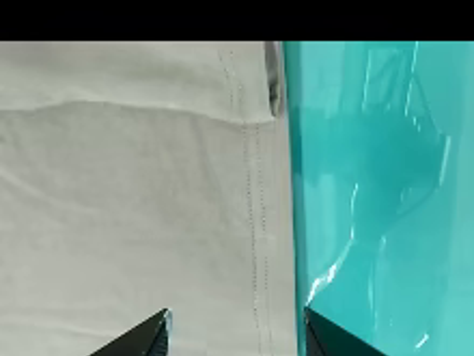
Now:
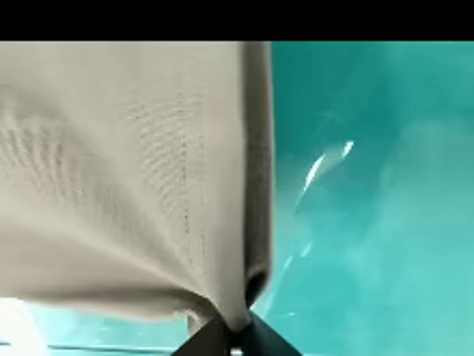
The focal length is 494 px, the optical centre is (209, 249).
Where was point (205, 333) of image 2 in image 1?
on the gripper
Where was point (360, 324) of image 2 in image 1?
out of view
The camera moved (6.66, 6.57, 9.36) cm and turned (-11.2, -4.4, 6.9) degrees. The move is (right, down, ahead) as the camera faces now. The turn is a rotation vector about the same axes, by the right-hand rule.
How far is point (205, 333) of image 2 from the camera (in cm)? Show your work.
Same point in image 1: it moves with the camera, so can't triangulate
Depth ≈ 14.6 cm
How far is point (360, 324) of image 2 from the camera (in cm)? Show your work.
Same point in image 1: out of view, so can't triangulate
Depth ≈ 26.6 cm
